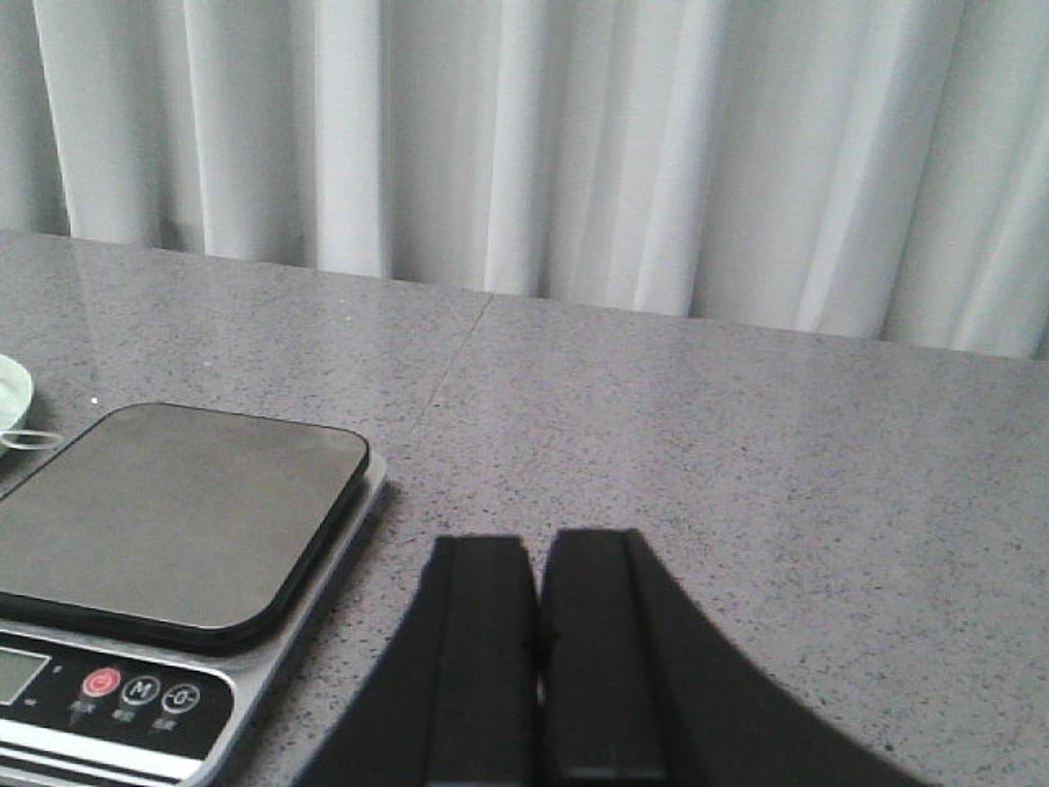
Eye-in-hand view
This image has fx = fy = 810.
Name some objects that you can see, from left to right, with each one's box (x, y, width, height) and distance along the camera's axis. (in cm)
- white curtain: [0, 0, 1049, 356]; 62.6 cm
- silver digital kitchen scale: [0, 403, 385, 384]; 30.9 cm

